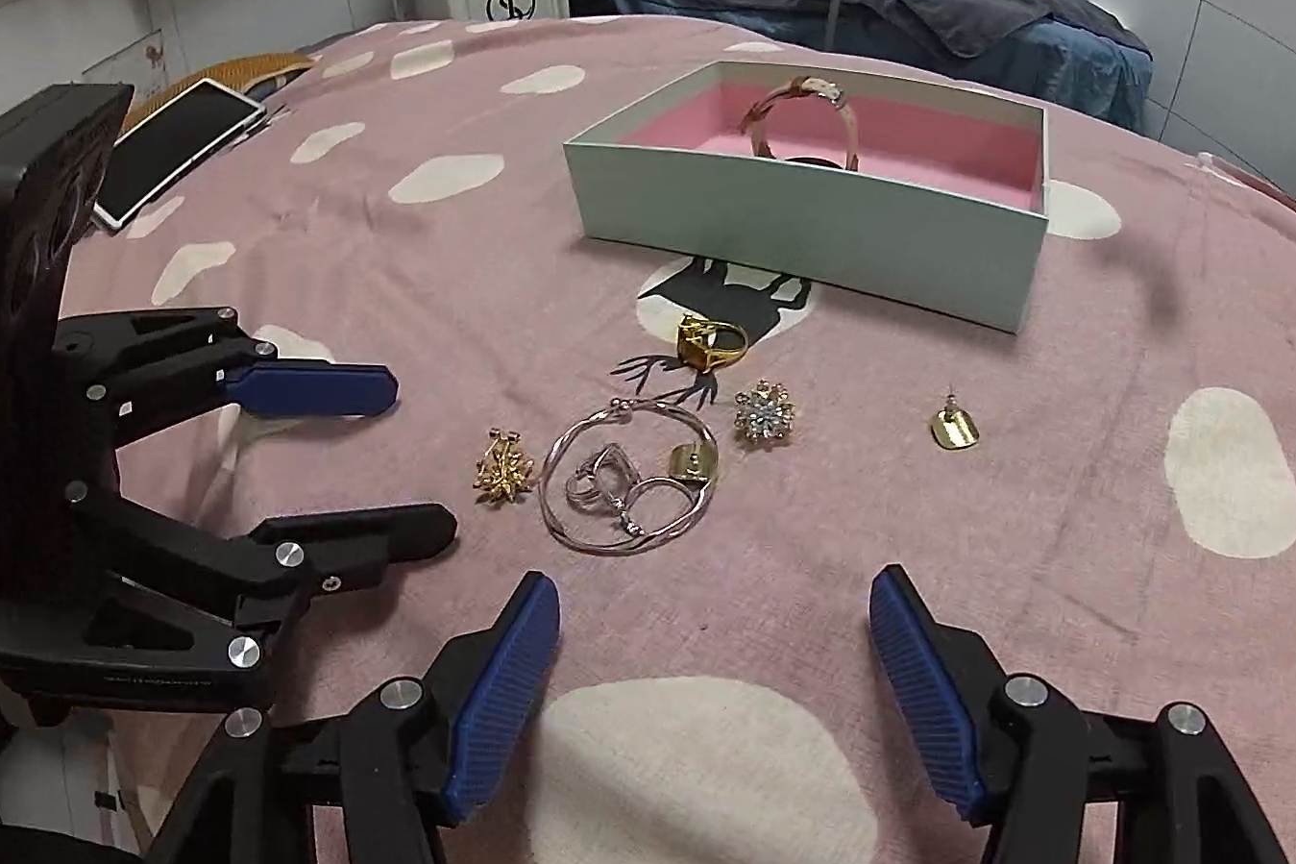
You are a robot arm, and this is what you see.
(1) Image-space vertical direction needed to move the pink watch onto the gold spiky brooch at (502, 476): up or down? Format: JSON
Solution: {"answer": "down"}
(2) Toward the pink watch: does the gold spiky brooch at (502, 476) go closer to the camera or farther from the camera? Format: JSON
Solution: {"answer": "farther"}
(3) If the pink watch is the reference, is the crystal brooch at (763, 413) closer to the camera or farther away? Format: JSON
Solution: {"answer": "closer"}
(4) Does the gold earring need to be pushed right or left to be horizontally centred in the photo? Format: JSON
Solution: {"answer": "left"}
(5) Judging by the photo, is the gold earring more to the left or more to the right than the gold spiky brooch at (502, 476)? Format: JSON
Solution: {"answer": "right"}
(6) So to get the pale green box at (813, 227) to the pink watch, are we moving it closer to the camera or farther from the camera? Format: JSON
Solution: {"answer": "farther"}
